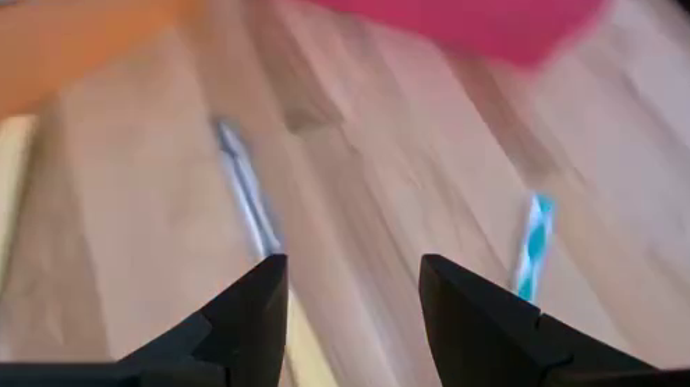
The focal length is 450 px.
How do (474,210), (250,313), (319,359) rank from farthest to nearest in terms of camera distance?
(474,210), (319,359), (250,313)

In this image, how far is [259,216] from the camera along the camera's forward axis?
10.27 inches

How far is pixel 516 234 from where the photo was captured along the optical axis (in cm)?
29.1

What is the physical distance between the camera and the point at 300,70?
1.045ft

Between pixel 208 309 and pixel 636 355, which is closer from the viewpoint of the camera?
pixel 208 309

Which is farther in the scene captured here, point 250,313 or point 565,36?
point 565,36

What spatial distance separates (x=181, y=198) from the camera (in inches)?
10.23

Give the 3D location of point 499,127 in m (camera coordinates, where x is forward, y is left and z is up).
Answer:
(0.329, -0.110, 0.047)

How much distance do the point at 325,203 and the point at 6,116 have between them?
0.206m

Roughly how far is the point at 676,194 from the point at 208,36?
13.66 inches

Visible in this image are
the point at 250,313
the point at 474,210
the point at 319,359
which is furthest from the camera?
the point at 474,210

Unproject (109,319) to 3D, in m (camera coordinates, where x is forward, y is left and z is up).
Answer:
(0.223, 0.123, -0.066)

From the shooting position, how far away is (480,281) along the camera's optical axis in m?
0.089

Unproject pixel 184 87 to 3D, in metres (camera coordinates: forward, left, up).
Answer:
(0.296, 0.109, 0.072)

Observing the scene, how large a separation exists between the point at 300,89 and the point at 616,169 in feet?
0.752

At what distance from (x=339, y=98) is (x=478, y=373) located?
25.6cm

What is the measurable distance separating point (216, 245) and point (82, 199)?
8.4 cm

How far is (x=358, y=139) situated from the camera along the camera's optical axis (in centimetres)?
30.1

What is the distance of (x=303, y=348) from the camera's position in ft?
0.765

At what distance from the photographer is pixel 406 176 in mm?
295

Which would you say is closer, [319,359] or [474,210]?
[319,359]

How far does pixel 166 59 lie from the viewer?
304 millimetres

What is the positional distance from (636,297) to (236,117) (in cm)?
27.4
